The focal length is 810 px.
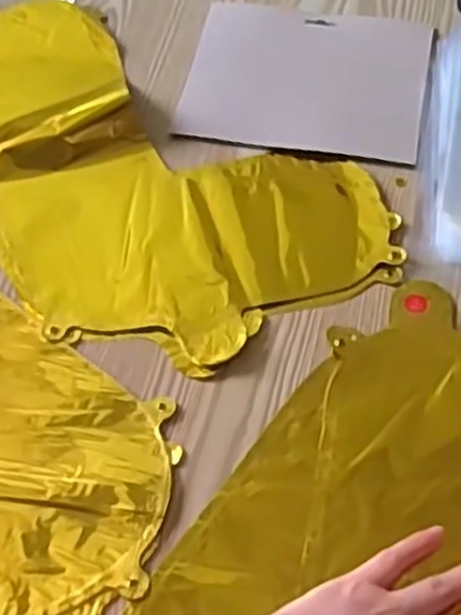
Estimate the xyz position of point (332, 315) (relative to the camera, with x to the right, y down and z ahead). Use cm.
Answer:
(6.9, 0.6, 53.6)

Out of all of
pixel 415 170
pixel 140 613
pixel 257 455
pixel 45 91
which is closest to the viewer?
pixel 140 613

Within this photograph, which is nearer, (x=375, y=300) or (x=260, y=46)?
(x=375, y=300)

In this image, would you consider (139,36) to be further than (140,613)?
Yes

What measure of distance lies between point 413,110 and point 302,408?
30.4cm

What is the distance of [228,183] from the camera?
24.16 inches

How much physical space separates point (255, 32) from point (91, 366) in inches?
13.90

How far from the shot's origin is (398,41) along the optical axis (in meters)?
0.700

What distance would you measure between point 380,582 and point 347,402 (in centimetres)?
11.5

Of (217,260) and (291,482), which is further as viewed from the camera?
(217,260)

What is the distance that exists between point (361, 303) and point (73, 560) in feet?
0.795

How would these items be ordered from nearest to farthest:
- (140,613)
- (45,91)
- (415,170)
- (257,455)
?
(140,613) → (257,455) → (415,170) → (45,91)

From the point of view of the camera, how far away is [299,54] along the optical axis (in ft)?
2.293

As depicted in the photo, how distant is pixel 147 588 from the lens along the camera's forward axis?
0.440 m

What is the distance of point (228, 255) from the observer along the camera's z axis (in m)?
0.565

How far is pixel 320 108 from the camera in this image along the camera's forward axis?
673 millimetres

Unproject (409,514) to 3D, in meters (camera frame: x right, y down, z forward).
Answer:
(0.103, 0.118, 0.451)

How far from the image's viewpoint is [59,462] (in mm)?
488

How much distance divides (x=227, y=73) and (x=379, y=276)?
0.241 m

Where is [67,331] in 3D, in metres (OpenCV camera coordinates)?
(-0.107, 0.016, 0.542)

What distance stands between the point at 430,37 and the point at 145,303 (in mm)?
362

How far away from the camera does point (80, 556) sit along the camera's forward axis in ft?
1.482

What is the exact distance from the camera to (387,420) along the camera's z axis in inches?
19.11
